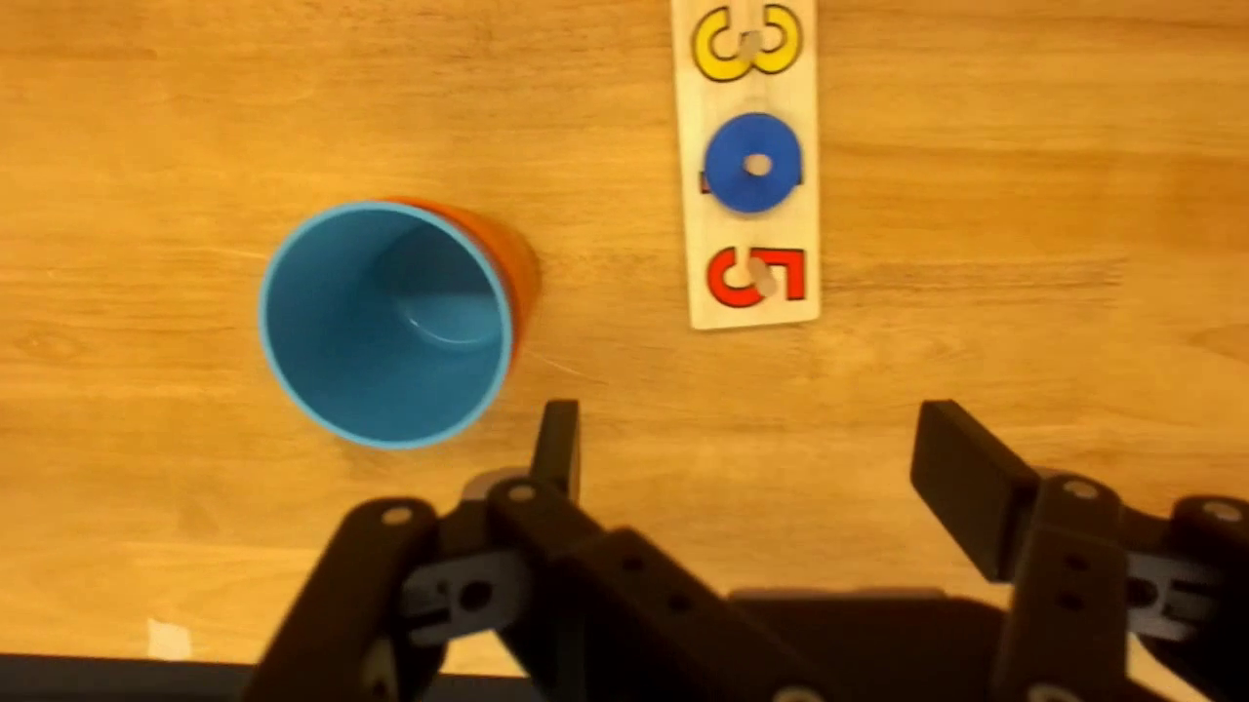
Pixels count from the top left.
Prompt: Suppose the picture is rotated 270 degrees counterclockwise. Is the blue cup then in the bottom or top half?
Response: top

Prompt: If a wiper moved rightward across the whole photo, which would it pass later, the blue disc or the blue cup?
Response: the blue disc

Prompt: Suppose a haze effect is added that grows stronger toward the bottom of the picture; which of the blue disc or the blue cup looks hazier?
Response: the blue cup

